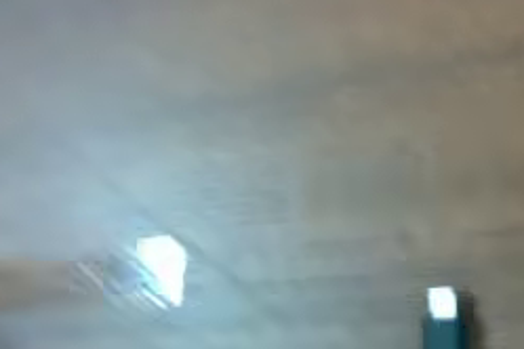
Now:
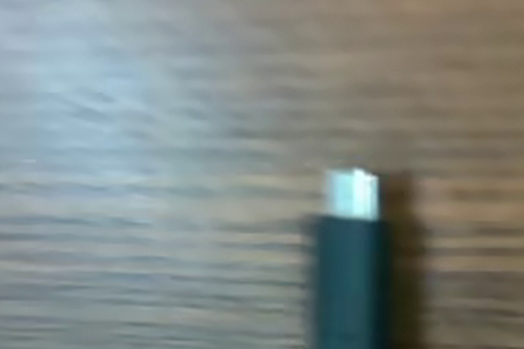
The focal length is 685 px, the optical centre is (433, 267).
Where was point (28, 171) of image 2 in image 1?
[345, 211]
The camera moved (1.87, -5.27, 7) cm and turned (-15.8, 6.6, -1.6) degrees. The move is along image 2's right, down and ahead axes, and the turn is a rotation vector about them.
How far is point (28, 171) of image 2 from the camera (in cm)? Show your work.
In image 1: (345, 211)
Lens distortion: small
With the camera's turn undone = (345, 211) rotated by (15.8, -6.6, 1.6) degrees = (259, 3)
Disparity in x = 259 - 28 = 231 px
Pixels from centre = 259 - 433 = -174 px
Depth = (focal length * move right - pixels from centre * move ahead) / disparity = (685 * 1.87 - (-174) * 7) / 231 = (1280.95 - (-1218)) / 231 = 2498.95 / 231 = 10.8 cm
